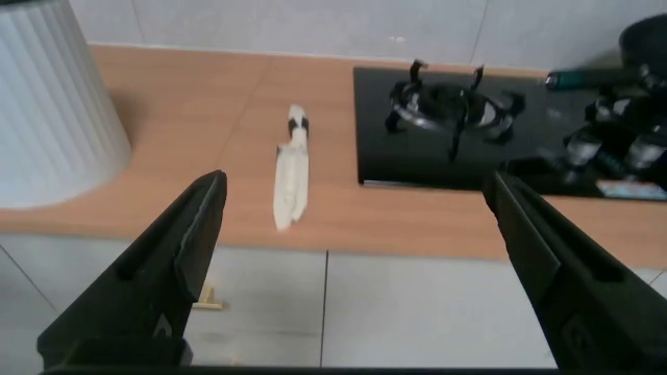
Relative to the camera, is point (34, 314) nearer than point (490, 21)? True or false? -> true
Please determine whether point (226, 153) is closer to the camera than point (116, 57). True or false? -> true
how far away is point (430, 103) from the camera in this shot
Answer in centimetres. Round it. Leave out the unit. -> 56
